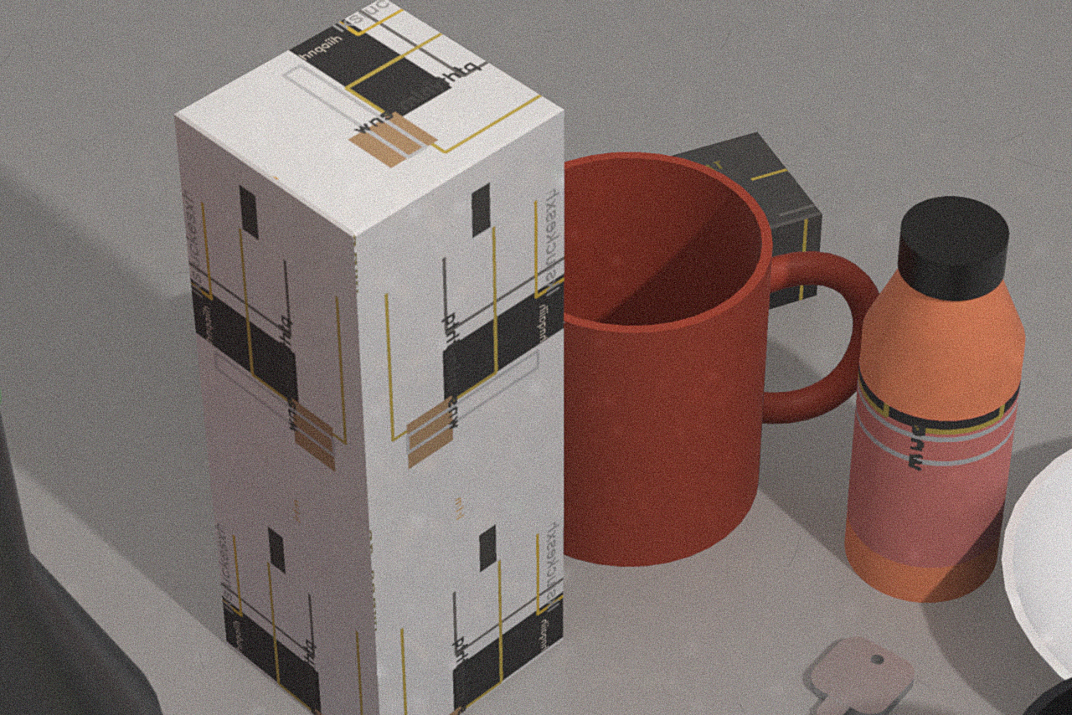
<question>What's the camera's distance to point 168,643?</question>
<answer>95.4 cm</answer>
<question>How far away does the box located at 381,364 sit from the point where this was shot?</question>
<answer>81.9 cm</answer>
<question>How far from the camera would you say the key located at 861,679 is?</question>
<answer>93.7 cm</answer>
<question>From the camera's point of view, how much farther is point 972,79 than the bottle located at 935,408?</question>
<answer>24.2 cm</answer>
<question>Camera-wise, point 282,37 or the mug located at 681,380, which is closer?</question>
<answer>the mug located at 681,380</answer>
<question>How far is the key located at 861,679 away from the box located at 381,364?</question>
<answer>20.0 cm</answer>
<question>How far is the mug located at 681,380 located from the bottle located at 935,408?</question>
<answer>7.3 cm</answer>
